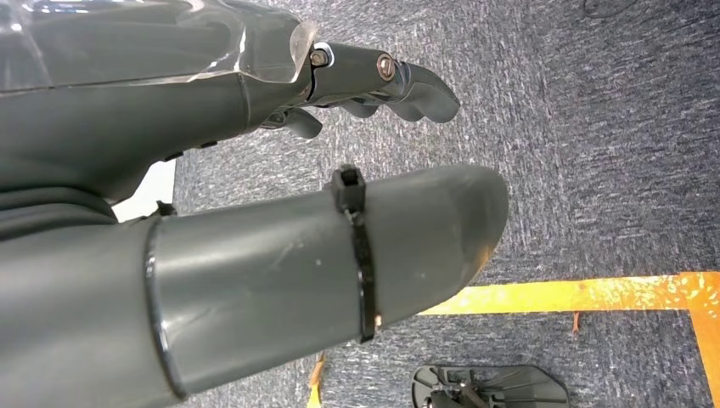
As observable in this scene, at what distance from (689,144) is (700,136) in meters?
0.014

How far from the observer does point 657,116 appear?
0.484 meters

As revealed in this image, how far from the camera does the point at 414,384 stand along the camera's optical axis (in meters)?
0.592

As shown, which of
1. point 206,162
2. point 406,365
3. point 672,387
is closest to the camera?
point 672,387

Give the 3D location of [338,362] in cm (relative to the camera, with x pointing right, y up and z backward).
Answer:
(-4.2, -30.2, -68.5)

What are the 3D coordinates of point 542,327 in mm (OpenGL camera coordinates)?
(257, -179, -515)

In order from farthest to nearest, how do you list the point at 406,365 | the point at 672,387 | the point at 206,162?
the point at 206,162 → the point at 406,365 → the point at 672,387

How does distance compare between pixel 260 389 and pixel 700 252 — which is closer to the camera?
pixel 700 252

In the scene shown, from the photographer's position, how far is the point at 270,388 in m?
0.765

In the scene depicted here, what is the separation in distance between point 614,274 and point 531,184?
0.531ft

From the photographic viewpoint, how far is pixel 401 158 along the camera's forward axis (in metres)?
0.686

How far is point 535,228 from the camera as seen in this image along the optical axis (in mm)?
542

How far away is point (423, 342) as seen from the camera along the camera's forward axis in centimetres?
60.3

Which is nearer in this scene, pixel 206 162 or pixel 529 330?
pixel 529 330

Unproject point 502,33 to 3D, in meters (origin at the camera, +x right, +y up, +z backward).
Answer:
(0.242, 0.286, -0.621)

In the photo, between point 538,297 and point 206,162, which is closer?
point 538,297

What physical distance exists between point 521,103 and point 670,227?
0.264 meters

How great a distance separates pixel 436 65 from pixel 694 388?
58.9 cm

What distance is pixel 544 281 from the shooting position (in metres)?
0.523

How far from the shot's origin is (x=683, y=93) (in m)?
0.475

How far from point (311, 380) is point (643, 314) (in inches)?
22.01

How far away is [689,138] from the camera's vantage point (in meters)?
0.464

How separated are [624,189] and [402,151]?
350 mm
